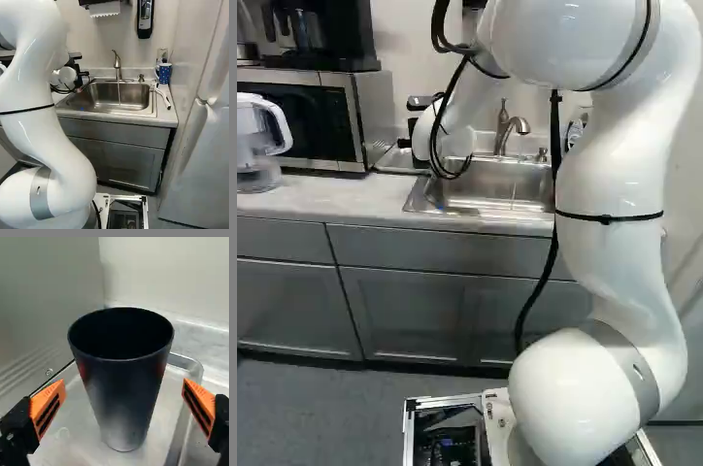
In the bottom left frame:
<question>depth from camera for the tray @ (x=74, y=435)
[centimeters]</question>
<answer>Roughly 24.5 cm from the viewpoint.</answer>
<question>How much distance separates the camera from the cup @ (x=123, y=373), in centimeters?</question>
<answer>Roughly 9.9 cm.</answer>
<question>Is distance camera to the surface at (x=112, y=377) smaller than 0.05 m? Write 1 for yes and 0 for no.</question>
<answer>0</answer>
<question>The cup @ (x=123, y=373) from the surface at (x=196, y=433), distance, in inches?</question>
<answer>Estimated: 8.9 in.</answer>
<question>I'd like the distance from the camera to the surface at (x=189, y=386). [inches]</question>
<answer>6.0 in.</answer>
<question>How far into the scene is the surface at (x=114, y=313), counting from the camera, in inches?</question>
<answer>Somewhere near 6.3 in.</answer>
